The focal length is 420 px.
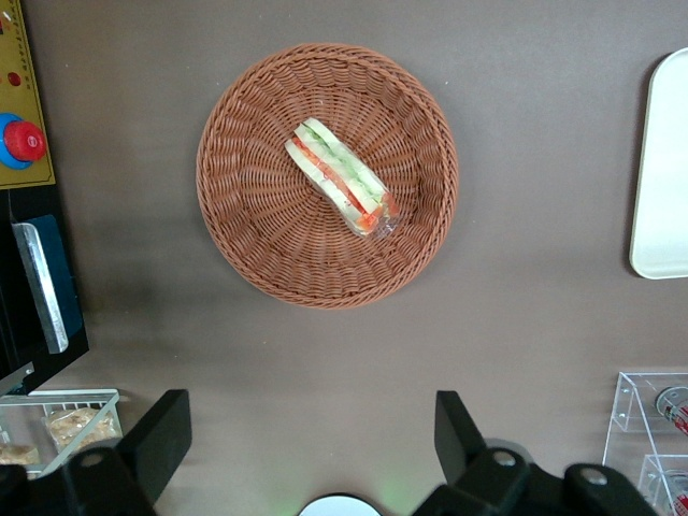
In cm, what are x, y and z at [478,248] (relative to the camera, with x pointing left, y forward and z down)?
(-17.0, 53.7, -1.9)

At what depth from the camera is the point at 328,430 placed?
634mm

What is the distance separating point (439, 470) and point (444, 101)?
0.54 metres

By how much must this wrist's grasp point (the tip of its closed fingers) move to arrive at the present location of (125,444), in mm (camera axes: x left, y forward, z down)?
(49, -50, -3)

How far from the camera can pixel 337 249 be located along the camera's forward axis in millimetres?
533

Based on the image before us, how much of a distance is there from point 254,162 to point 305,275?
15.2 centimetres

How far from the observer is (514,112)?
485 millimetres

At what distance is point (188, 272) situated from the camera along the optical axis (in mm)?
566

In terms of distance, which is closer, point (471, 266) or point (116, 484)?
point (116, 484)

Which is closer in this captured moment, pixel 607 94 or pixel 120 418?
pixel 607 94

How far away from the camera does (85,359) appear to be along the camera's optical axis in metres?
0.61

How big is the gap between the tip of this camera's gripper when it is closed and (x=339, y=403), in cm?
48.1

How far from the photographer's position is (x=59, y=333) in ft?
1.57

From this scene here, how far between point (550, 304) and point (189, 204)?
0.49 meters

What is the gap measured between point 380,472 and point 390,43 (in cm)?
60.6

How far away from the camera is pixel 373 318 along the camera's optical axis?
1.883ft

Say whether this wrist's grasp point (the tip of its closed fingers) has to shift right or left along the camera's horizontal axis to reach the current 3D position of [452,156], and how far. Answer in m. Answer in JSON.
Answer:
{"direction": "right", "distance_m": 0.125}

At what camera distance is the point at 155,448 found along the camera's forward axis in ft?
0.40

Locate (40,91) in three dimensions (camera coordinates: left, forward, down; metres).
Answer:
(0.372, 0.504, -0.209)

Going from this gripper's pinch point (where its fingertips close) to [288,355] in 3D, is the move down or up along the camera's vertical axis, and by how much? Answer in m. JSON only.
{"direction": "down", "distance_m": 0.079}

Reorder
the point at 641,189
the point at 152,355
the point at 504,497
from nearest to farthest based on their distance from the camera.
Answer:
the point at 504,497
the point at 641,189
the point at 152,355

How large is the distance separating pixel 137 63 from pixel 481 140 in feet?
1.37

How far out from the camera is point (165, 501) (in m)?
0.69

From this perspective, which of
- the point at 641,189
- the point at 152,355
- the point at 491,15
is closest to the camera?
the point at 491,15

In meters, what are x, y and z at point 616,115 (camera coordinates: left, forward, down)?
(-0.313, 0.481, -0.172)

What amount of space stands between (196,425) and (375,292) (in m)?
0.37

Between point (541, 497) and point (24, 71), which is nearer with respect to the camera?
point (541, 497)
